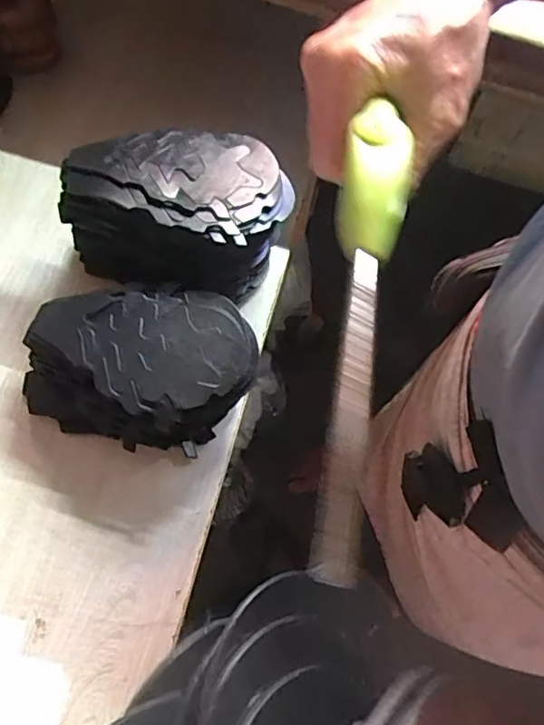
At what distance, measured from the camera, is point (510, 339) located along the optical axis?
0.312 meters

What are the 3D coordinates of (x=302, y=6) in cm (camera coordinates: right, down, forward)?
(2.7, -32.1, 49.7)

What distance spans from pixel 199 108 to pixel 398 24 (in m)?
0.480

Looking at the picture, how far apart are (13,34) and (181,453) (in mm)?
522

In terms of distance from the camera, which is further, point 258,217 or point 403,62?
point 258,217

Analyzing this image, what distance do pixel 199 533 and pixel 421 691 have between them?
0.330 m

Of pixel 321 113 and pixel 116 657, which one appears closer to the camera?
pixel 321 113

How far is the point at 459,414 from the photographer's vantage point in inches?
15.91

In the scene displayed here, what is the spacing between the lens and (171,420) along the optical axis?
43.2 centimetres

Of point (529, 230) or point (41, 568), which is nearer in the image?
point (529, 230)

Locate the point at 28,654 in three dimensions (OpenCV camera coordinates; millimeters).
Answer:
(-200, 240, 452)

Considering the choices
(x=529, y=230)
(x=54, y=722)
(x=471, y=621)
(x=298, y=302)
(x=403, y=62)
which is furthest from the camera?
(x=298, y=302)

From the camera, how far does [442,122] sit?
0.267 metres

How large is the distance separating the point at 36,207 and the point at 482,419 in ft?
1.697

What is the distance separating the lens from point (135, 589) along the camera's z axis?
47.6 centimetres

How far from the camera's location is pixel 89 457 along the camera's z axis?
51.4cm

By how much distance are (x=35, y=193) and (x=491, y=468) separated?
0.554 m

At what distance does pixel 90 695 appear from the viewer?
1.445 feet

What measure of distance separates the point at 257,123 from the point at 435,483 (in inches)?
20.95

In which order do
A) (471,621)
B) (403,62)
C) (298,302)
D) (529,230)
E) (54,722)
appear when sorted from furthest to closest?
1. (298,302)
2. (471,621)
3. (54,722)
4. (529,230)
5. (403,62)

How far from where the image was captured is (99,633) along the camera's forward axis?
0.462 m

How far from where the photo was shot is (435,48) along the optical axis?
0.252 m

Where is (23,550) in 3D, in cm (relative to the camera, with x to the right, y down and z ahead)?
(-21.9, 16.5, 48.4)
